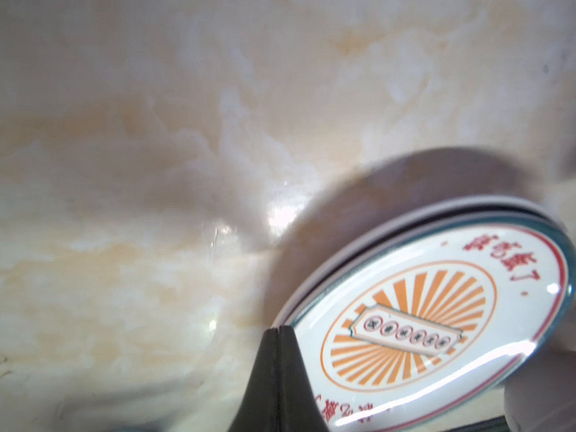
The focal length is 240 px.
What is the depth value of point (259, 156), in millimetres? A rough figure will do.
About 94 millimeters.
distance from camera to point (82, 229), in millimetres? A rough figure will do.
About 92 millimeters.
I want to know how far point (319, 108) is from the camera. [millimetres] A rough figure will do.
About 90 millimeters.
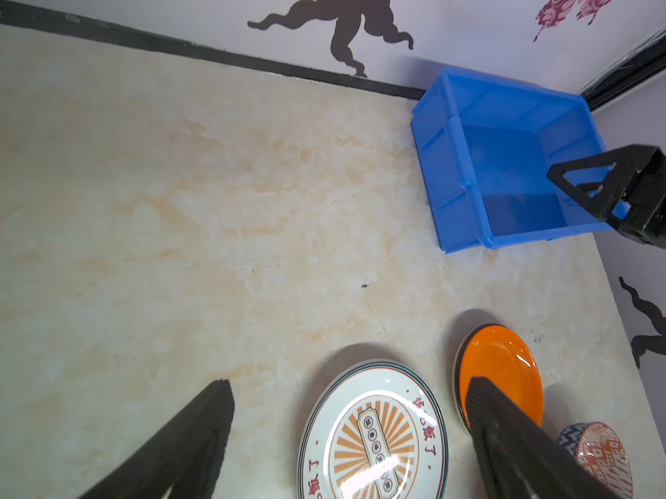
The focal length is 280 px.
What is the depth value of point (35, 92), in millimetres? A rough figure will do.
About 289 millimeters.
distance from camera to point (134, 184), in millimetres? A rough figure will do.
About 302 millimeters.
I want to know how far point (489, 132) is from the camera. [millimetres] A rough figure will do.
About 521 millimeters.
